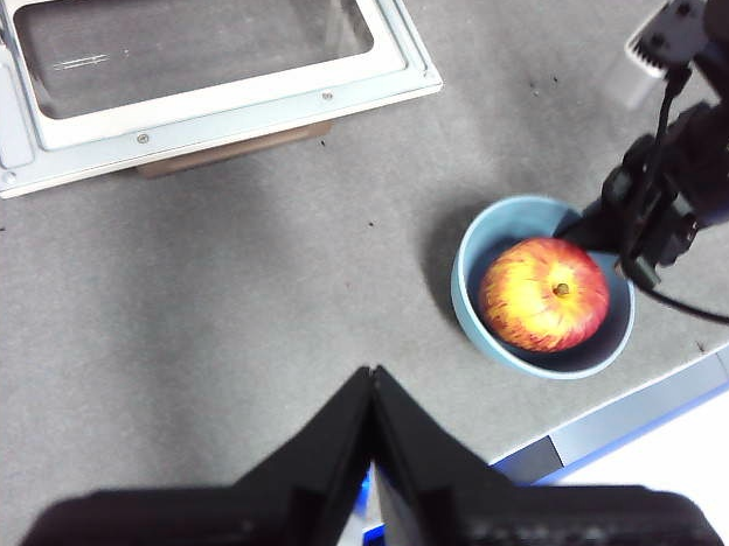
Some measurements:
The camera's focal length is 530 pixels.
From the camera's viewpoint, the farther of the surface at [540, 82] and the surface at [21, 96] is the surface at [540, 82].
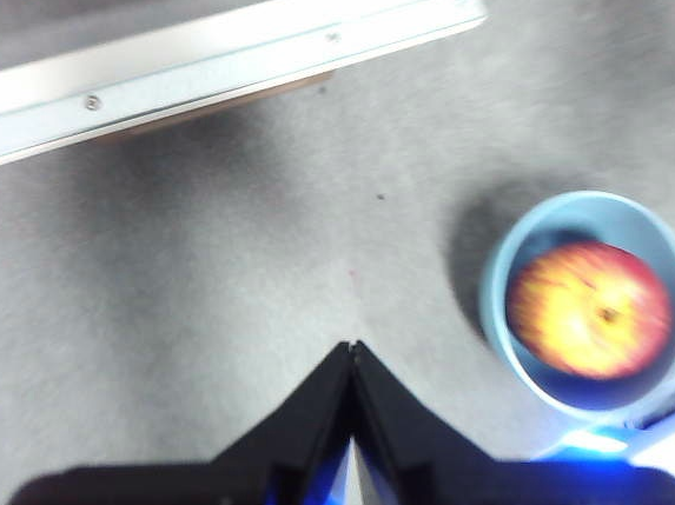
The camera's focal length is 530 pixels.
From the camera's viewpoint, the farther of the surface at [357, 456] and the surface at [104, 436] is the surface at [104, 436].
